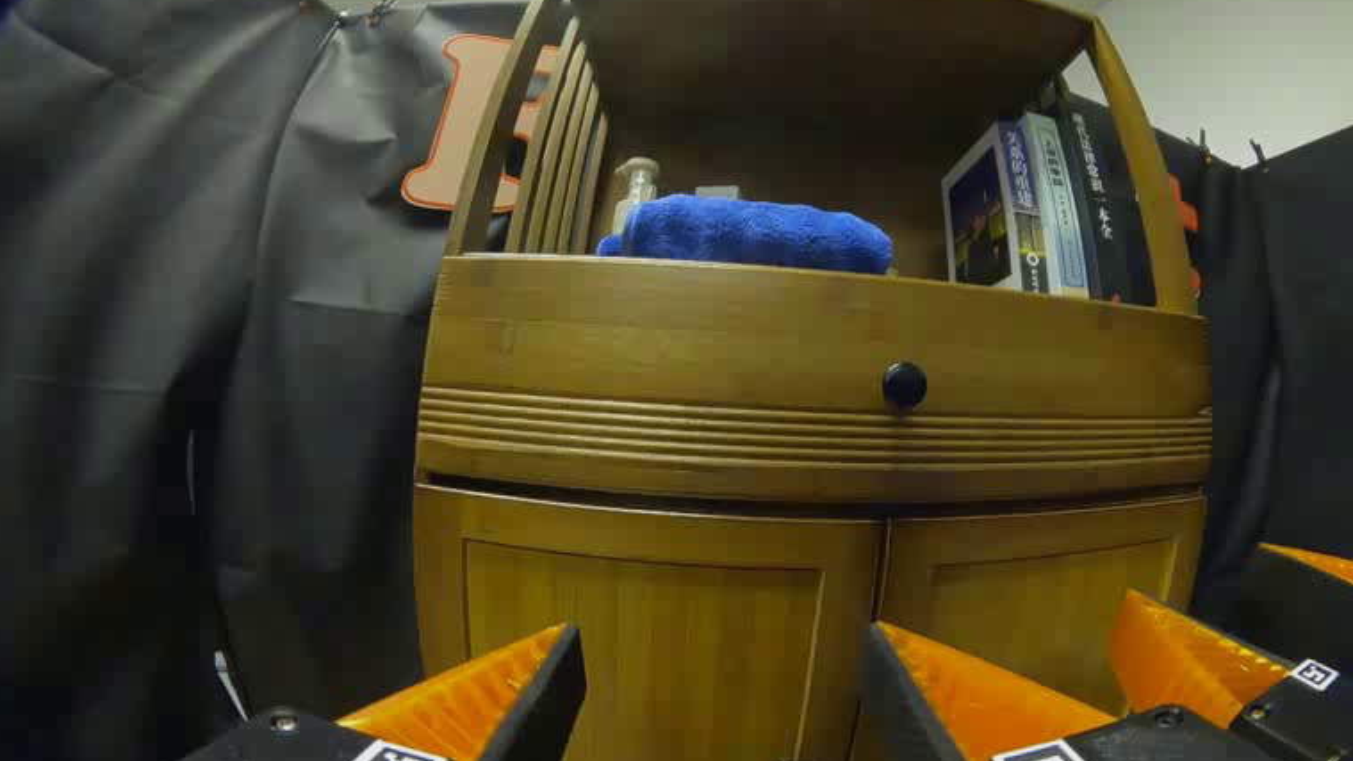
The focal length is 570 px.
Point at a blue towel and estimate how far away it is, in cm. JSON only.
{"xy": [683, 227], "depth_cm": 36.2}
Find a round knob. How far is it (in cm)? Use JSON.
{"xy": [906, 378], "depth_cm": 29.3}
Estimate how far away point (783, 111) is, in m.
0.710
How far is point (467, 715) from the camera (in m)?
0.087
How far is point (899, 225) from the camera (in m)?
0.725
